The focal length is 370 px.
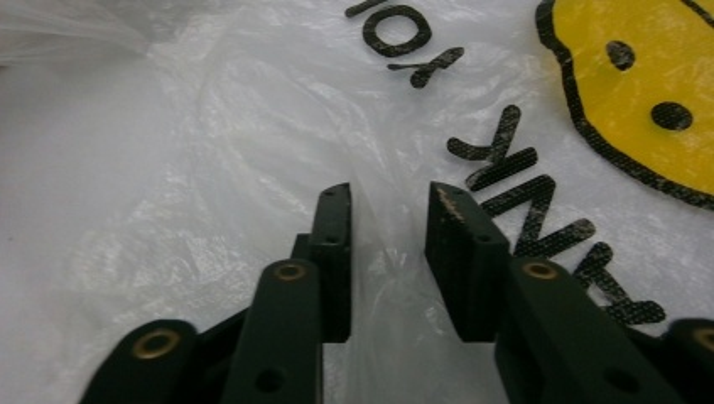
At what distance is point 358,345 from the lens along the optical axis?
3.69 inches

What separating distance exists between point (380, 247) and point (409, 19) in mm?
115

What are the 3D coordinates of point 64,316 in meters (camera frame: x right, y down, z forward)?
(-0.084, 0.033, 0.105)

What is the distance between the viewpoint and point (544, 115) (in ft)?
0.43

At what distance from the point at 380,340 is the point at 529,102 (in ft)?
0.34

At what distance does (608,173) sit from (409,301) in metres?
0.08

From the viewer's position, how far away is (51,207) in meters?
0.13

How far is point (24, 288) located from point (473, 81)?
16.9cm

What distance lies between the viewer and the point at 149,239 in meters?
0.12

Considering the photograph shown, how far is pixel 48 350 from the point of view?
0.10 meters

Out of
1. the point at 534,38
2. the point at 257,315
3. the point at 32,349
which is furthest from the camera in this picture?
the point at 534,38

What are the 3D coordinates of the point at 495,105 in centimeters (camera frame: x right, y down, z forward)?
(5.2, -3.6, 13.8)

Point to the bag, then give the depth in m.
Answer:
(210,127), 0.153 m

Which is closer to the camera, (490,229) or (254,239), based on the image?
(490,229)

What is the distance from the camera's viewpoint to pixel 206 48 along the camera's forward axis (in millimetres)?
174

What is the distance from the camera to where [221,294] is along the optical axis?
4.23 inches

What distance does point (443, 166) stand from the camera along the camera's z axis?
127 millimetres

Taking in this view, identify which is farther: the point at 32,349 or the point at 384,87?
the point at 384,87
